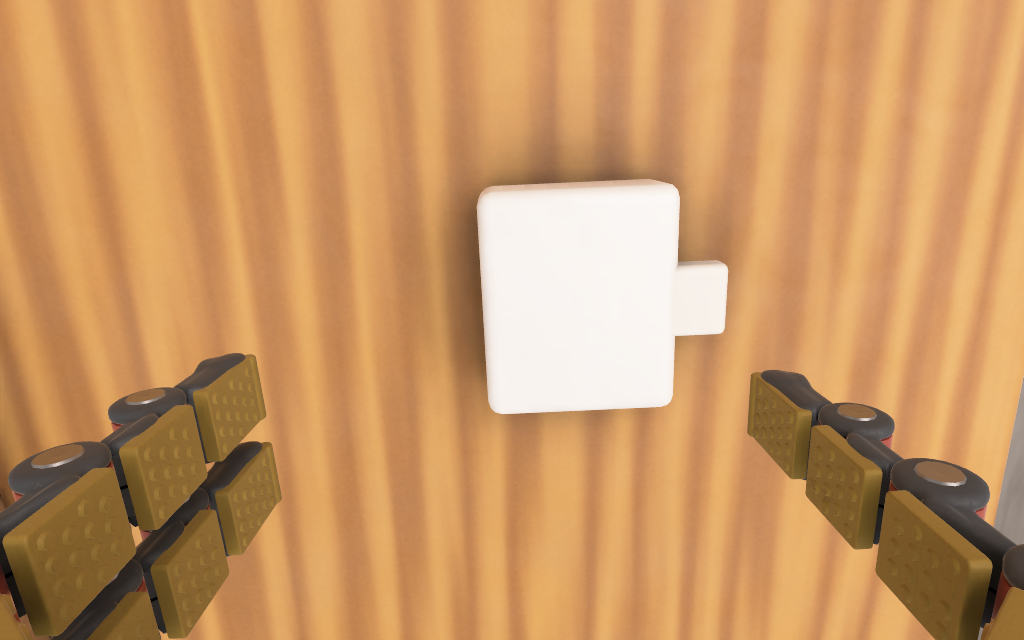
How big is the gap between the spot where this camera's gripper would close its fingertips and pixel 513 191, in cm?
10.0

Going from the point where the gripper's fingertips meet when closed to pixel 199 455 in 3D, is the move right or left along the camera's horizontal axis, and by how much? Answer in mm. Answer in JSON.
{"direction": "left", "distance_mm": 68}

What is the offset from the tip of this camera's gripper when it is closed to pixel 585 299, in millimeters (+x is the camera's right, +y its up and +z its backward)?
(30, 34, -74)

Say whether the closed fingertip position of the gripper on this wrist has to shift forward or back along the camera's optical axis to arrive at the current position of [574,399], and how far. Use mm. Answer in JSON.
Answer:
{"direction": "forward", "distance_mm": 86}

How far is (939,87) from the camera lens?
0.26m

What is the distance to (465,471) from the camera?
30.5cm

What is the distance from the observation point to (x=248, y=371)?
0.15 metres

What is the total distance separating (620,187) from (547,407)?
95mm

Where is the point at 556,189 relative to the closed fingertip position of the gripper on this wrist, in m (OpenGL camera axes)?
(0.018, 0.077, -0.065)

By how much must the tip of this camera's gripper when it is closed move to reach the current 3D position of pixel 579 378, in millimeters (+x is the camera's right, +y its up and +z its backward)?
(29, 2, -84)

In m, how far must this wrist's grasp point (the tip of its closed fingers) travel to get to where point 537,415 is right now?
0.13

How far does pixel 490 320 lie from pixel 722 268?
0.10 metres

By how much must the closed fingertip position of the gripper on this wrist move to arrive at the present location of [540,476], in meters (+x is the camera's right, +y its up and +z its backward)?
(0.016, -0.054, -0.140)

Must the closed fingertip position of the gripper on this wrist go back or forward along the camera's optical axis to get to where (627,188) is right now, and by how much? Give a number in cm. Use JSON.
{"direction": "forward", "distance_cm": 6.4}

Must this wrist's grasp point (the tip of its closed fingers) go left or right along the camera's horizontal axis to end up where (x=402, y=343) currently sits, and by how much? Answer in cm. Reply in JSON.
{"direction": "left", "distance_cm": 5.1}

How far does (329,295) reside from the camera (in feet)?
0.91

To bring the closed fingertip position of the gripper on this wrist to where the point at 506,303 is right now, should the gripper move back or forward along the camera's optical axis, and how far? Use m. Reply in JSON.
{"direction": "forward", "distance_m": 0.074}

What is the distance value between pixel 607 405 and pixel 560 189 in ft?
0.30

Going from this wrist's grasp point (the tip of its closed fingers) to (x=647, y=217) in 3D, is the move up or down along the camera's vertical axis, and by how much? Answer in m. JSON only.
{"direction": "up", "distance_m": 0.066}

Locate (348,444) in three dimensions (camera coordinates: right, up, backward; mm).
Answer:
(-82, -62, -300)
